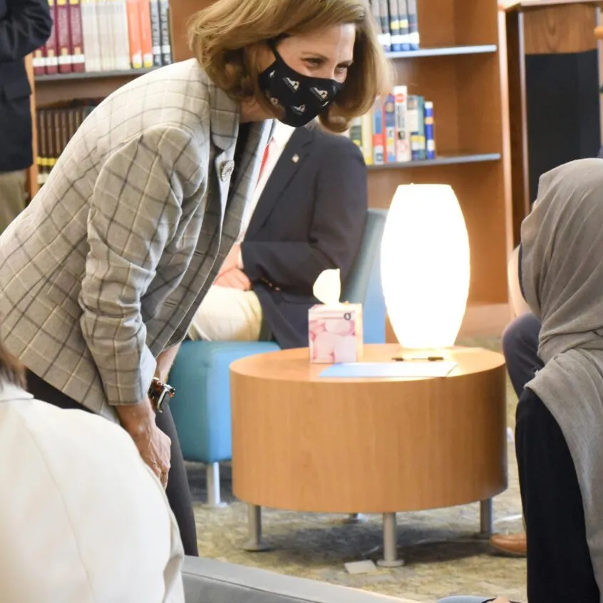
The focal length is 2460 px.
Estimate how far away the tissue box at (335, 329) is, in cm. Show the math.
Edge pixels: (338, 303), (338, 363)
Actual size: about 14.9 cm
Size in pixels = 363 - 303 = 60 px
Depth = focal length * actual size / size in pixels = 2460 * 14.9 / 60 = 610.9 cm
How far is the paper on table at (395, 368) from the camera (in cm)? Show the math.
Edge pixels: (323, 370), (453, 369)
Actual size: about 31.2 cm
Size in pixels = sqrt((453 - 323)^2 + (370 - 369)^2) = 130 px
Depth = focal length * actual size / size in pixels = 2460 * 31.2 / 130 = 590.4 cm
